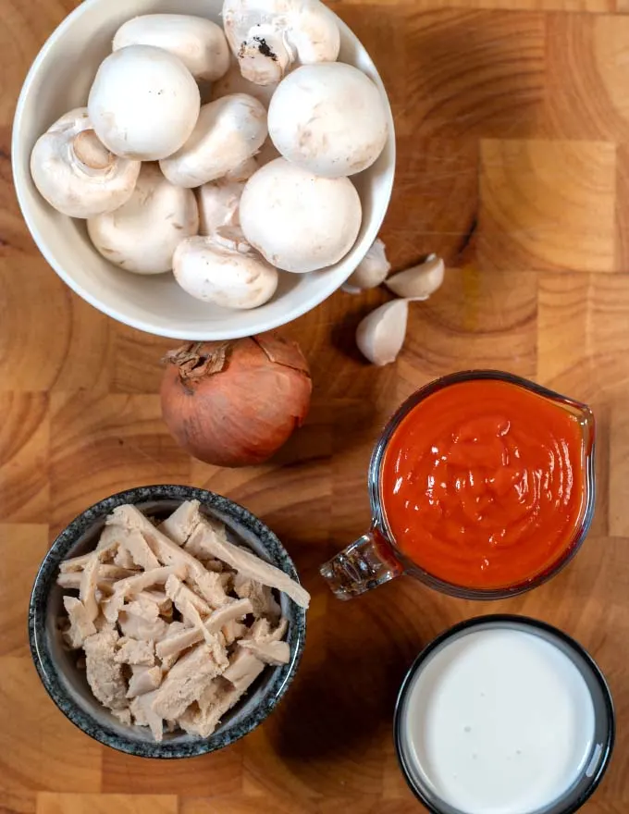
Before I do anything, I need to know how wide the yellow onion is.
Answer:
2.6 inches
Determine the physical width of the glass measuring cup.
Answer:
3.6 inches
Compared to 3 inches, is the mushroom cap located at [299, 216] wider?
Answer:
nope
What's the speckled gray bowl located at [73, 677]'s width?
Answer:
4.6 inches
